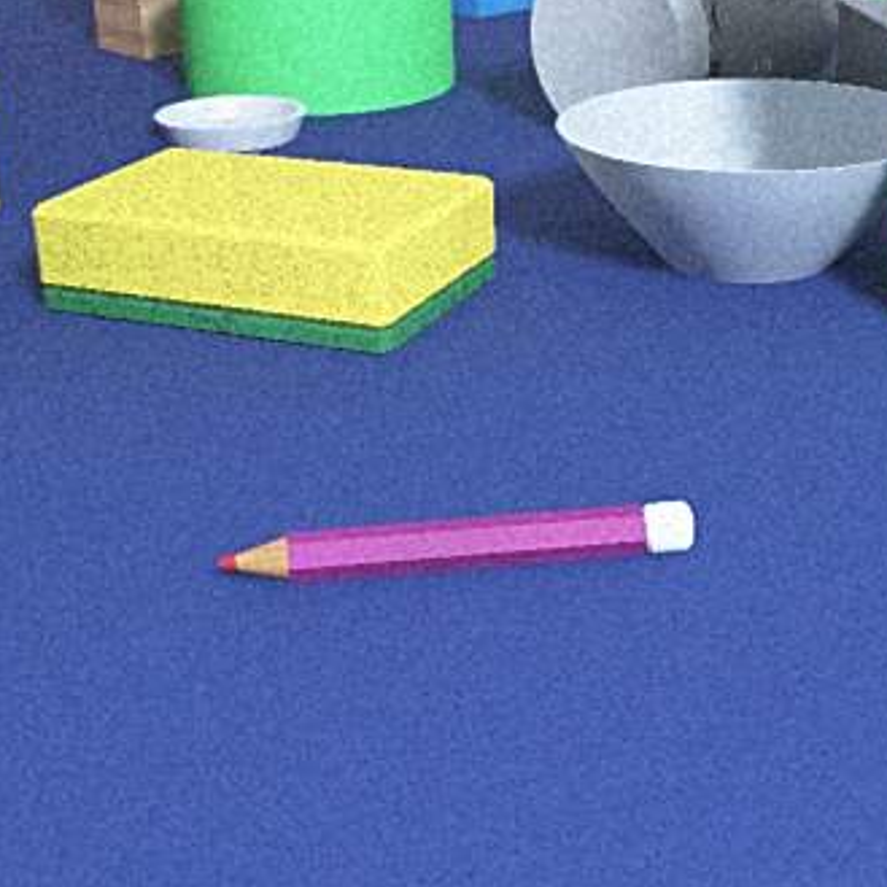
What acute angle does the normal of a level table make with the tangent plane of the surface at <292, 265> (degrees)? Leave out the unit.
0
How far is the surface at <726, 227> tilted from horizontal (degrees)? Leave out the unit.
51
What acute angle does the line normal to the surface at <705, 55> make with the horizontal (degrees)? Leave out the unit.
2
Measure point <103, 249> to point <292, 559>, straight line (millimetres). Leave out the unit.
161
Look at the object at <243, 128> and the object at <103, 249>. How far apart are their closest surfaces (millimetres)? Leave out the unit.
98
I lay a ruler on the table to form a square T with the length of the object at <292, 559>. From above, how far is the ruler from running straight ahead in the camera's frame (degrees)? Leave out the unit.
5
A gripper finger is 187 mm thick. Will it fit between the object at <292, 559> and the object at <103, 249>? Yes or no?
No.
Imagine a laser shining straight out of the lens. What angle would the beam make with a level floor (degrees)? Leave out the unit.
23
